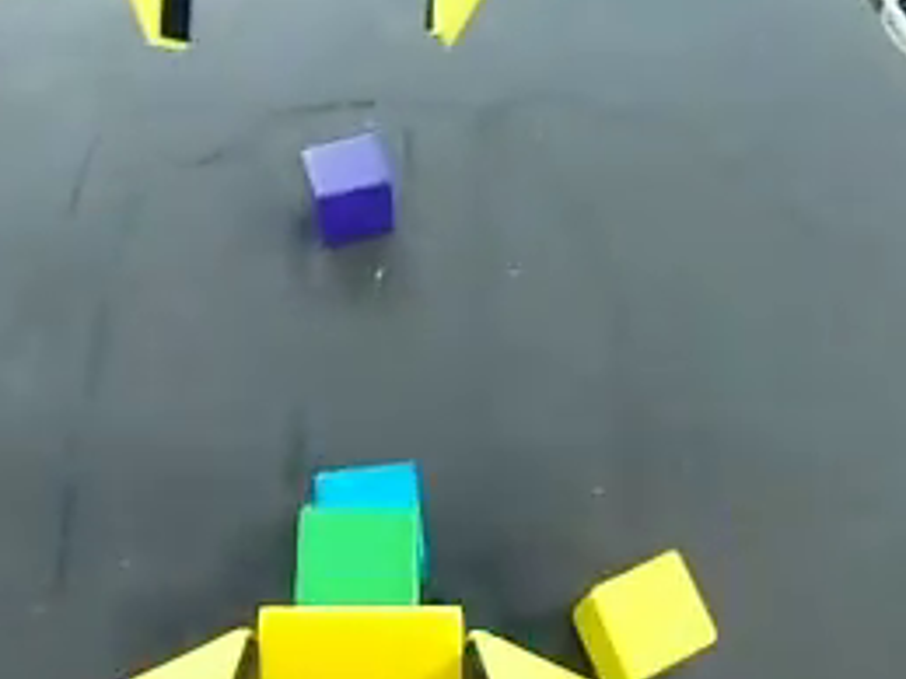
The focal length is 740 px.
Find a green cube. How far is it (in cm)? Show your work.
Position in the image: (351, 554)
Edge pixels: (299, 556), (418, 556)
Apparent size = 418 − 299 = 119 px
Physical size ≈ 3.0 cm
Distance = focal length × physical size / apparent size = 740 × 3.0 / 119 = 18.7 cm
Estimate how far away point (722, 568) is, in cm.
22.3
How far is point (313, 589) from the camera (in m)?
0.175
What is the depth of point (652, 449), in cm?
24.8
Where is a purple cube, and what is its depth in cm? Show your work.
Position in the image: (351, 187)
Edge pixels: (342, 142), (361, 234)
Apparent size = √((361 − 342)² + (234 − 142)²) = 94 px
Physical size ≈ 3.9 cm
Distance = focal length × physical size / apparent size = 740 × 3.9 / 94 = 30.7 cm
